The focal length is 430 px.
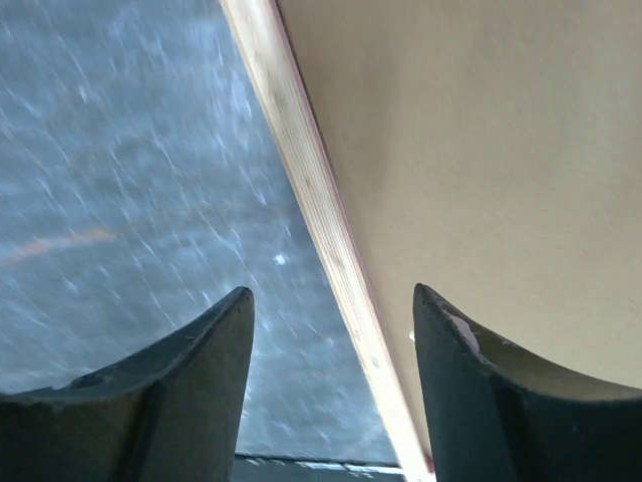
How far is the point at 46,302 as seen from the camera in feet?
0.755

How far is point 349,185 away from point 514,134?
0.072m

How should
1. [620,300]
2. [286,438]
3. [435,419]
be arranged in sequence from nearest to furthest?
1. [435,419]
2. [620,300]
3. [286,438]

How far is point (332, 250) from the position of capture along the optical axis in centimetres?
20.3

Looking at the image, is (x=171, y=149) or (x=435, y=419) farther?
(x=171, y=149)

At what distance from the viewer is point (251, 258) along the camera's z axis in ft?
0.695

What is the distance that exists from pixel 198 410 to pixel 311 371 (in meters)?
0.168

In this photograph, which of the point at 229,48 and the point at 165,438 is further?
the point at 229,48

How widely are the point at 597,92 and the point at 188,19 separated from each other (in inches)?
6.26

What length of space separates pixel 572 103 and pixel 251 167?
134mm

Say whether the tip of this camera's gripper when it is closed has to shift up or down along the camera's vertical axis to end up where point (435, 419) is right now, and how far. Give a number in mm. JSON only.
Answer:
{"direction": "down", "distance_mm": 27}

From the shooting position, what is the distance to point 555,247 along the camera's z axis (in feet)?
0.653

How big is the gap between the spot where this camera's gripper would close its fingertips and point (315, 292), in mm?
73

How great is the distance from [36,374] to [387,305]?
20.9cm

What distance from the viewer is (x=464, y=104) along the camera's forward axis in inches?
6.71

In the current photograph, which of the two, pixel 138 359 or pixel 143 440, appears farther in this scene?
pixel 138 359

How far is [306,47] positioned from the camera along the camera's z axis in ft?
0.531

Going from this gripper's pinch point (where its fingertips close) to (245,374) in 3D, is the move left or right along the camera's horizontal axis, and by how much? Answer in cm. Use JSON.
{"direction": "left", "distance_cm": 2.7}

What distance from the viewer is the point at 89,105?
0.579 ft

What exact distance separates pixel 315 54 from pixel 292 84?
14 mm

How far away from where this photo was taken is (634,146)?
0.576 feet

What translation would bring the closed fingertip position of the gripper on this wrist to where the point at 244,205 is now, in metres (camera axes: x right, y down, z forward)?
(-0.038, -0.035, 0.048)

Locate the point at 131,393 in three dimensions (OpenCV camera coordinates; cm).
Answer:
(-2.8, 2.3, 6.5)

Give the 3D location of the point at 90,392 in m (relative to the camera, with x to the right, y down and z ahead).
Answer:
(-0.035, 0.023, 0.067)

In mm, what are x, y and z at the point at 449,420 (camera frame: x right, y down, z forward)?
(30, 41, 98)

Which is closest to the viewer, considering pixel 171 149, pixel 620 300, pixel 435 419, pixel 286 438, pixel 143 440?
pixel 143 440

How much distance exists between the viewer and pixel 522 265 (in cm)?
20.6
